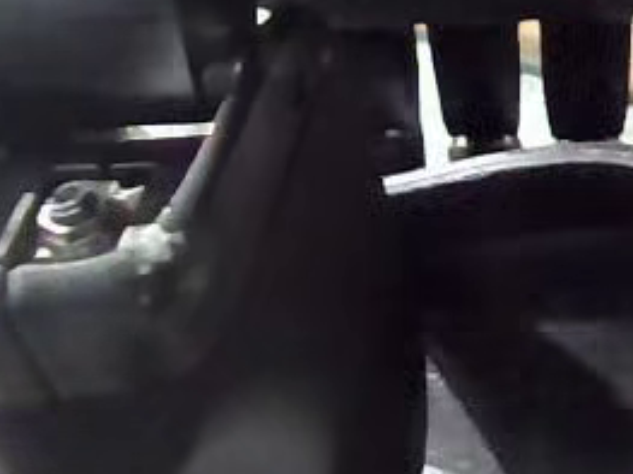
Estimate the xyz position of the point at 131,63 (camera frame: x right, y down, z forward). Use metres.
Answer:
(-0.015, -0.014, 0.063)

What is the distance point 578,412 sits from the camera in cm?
8.1

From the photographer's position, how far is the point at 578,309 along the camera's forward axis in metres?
0.08

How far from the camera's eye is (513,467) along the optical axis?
0.09 m

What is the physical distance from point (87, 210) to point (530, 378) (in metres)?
0.05

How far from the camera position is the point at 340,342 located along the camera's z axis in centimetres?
7.2

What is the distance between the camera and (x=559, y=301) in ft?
0.27

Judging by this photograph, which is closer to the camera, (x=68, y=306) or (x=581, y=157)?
(x=68, y=306)

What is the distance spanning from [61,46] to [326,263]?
29 mm

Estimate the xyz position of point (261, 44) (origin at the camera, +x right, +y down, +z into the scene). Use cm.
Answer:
(-0.5, -1.6, 6.2)

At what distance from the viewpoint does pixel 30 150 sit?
7.1 cm

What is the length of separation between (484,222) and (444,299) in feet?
0.04

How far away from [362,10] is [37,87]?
2.9 centimetres

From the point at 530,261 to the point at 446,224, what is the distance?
1.1cm

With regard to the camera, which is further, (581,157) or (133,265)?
(581,157)

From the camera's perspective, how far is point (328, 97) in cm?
6.8

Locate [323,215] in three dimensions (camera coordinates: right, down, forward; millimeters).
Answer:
(1, -2, 70)

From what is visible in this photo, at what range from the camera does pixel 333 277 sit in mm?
71

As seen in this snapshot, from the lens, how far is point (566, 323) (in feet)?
0.27

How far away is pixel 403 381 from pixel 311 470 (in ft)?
0.05

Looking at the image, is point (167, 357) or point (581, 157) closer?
point (167, 357)
